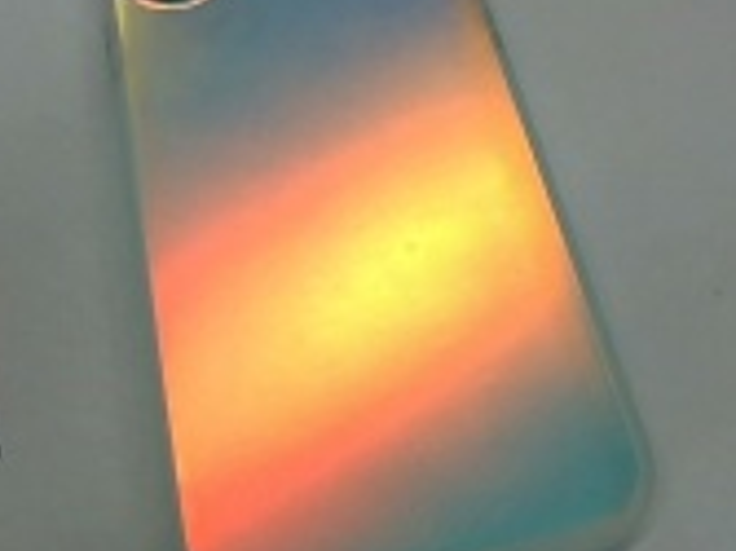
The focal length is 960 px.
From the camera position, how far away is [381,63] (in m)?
0.191

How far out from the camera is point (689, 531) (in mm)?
158

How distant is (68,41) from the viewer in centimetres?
18.6

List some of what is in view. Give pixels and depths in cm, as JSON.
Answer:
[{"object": "case", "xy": [372, 257], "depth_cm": 17.1}]

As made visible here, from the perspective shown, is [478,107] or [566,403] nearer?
[566,403]

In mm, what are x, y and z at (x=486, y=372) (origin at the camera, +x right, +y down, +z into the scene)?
(20, 16, 164)

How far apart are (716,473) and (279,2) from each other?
0.122 meters

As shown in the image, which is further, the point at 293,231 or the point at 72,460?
the point at 293,231

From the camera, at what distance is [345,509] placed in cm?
15.1

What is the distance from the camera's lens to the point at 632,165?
7.41 inches

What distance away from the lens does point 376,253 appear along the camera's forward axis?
0.171m

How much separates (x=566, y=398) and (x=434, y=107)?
0.203 feet

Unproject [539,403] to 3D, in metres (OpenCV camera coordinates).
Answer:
(0.029, 0.021, 0.163)

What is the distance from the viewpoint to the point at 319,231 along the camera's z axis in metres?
0.172

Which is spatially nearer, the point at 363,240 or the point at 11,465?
the point at 11,465

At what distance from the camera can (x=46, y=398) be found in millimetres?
154

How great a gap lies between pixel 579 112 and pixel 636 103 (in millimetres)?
13

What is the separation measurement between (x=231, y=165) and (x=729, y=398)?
9.8 centimetres
